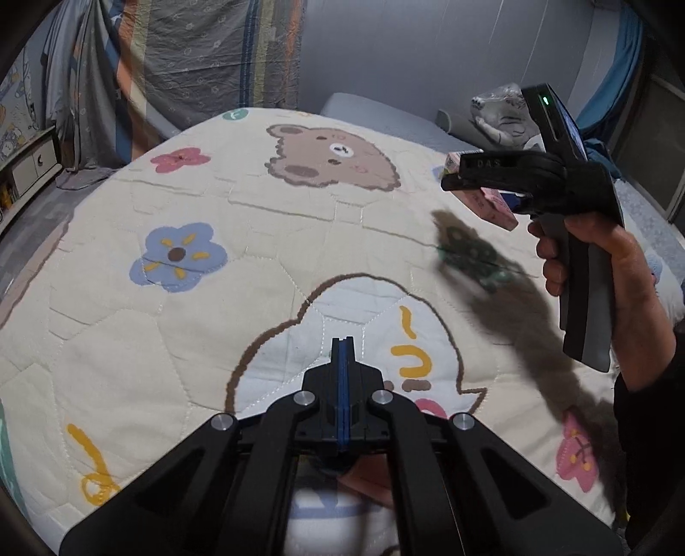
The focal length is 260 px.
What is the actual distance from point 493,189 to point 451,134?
162.3 centimetres

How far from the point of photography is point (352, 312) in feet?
0.57

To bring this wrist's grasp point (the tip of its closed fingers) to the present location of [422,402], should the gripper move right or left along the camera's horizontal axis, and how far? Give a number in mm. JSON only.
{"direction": "right", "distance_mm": 47}

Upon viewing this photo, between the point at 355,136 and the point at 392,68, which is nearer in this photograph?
the point at 355,136

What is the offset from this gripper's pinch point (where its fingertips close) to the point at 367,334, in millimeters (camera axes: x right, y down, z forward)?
(16, 1, 34)

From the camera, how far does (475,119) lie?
1.43m

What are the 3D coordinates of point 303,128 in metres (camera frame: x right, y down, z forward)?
(-0.068, -0.261, 0.401)

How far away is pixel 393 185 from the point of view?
0.32 m

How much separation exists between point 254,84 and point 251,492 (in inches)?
59.46

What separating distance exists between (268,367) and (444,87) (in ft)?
6.87

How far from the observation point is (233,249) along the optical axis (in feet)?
0.61

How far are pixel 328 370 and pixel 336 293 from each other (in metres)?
0.09

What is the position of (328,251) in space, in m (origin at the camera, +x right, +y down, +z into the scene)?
(-0.012, -0.021, 0.208)

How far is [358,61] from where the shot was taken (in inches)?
53.05

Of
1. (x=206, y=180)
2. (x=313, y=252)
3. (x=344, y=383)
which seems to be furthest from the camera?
(x=206, y=180)

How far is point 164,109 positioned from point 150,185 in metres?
1.43

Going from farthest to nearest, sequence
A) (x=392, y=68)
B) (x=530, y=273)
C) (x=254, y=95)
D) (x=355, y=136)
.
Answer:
1. (x=392, y=68)
2. (x=254, y=95)
3. (x=355, y=136)
4. (x=530, y=273)

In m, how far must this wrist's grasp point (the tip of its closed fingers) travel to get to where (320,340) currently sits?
0.03

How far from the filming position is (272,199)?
239 millimetres

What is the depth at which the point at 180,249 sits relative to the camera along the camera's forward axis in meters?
0.17

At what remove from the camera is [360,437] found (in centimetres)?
6.8

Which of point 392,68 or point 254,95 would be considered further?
point 392,68

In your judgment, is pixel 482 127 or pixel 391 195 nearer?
pixel 391 195

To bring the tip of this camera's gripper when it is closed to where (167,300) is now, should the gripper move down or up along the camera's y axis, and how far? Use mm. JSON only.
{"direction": "up", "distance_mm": 20}

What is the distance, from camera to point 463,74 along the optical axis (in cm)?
133.5

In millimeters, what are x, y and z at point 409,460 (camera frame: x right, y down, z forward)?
(16, 45, 52)

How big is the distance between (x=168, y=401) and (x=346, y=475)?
0.10 m
